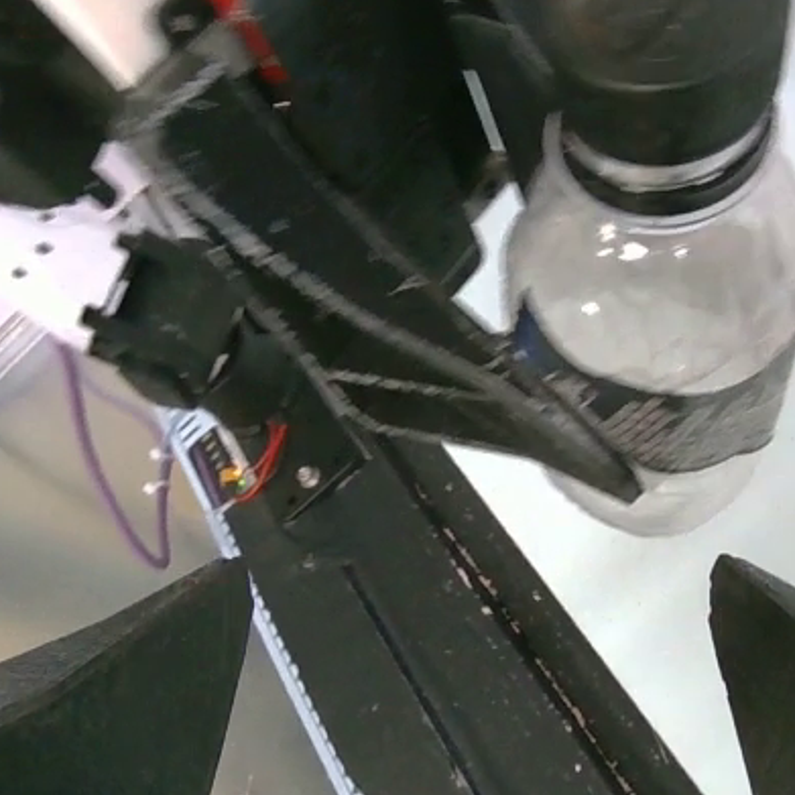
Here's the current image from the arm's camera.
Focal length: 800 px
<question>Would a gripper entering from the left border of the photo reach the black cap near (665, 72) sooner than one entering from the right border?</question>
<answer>no</answer>
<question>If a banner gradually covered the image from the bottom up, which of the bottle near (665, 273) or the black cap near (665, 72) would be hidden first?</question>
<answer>the bottle</answer>
